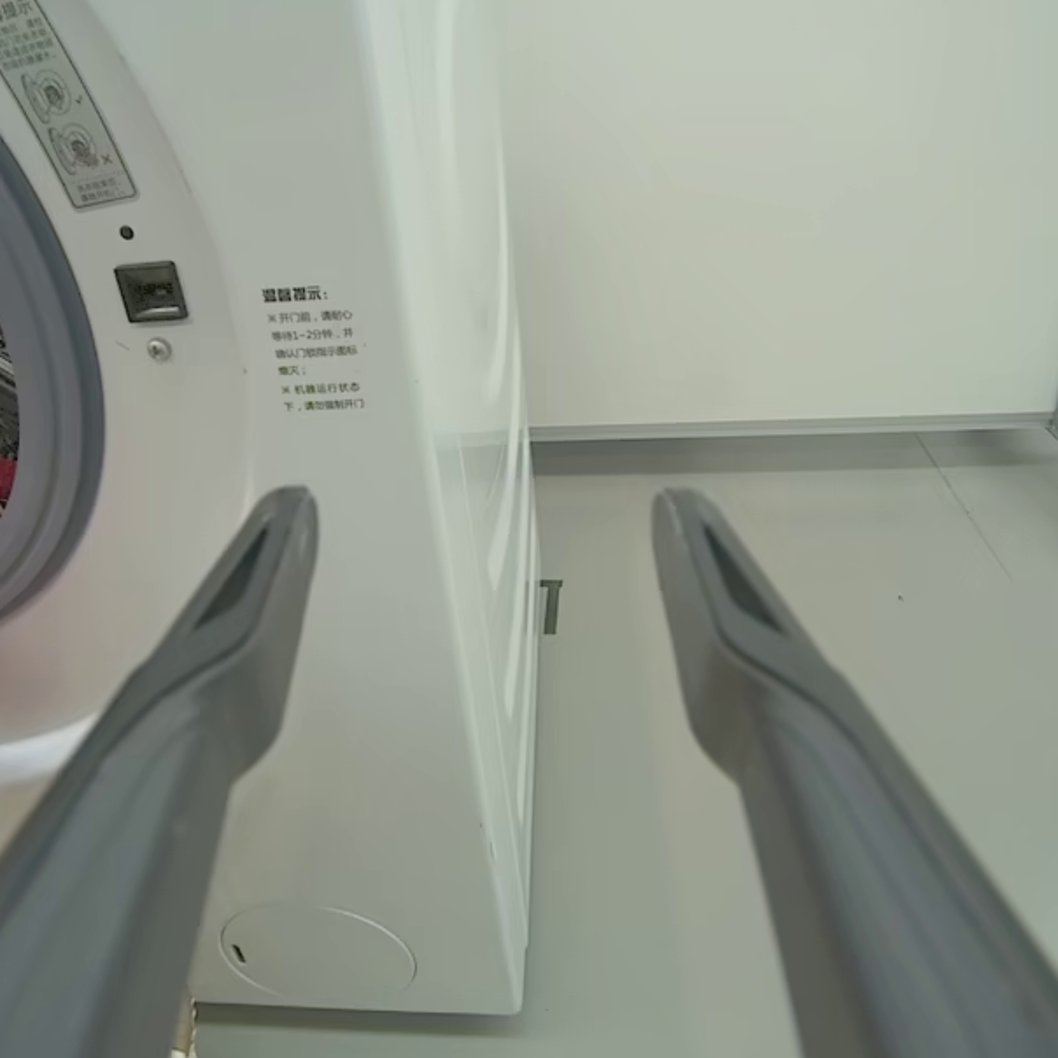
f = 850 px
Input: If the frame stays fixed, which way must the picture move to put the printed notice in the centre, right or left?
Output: right
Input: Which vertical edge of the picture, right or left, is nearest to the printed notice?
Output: left
